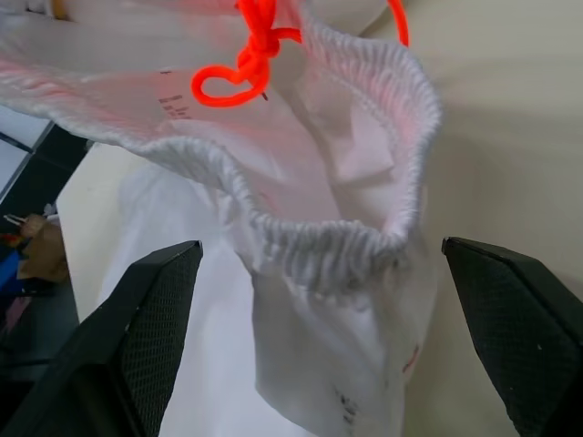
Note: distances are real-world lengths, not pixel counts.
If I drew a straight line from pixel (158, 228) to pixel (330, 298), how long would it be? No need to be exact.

223 millimetres.

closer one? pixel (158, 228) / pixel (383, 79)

Pixel (383, 79).

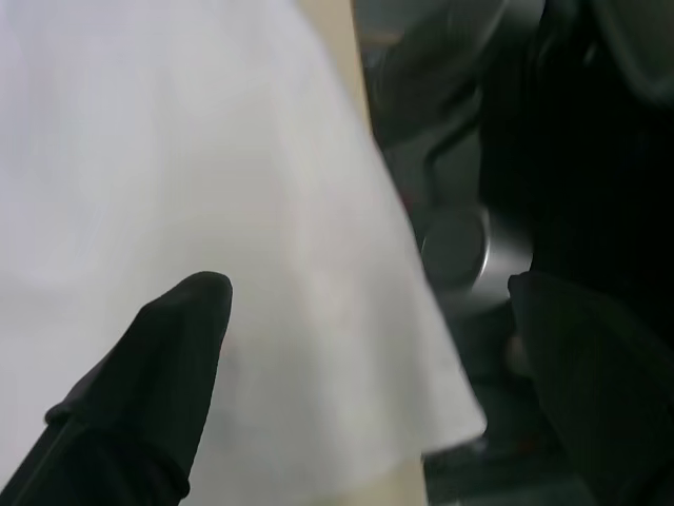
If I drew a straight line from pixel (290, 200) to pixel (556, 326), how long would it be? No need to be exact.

124 millimetres.

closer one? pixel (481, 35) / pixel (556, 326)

Pixel (556, 326).

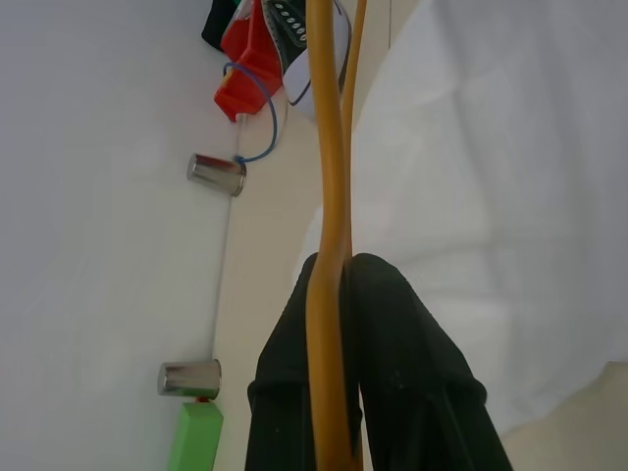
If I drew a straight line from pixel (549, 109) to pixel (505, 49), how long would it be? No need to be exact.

58 millimetres.

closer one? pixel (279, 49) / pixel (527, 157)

Pixel (527, 157).

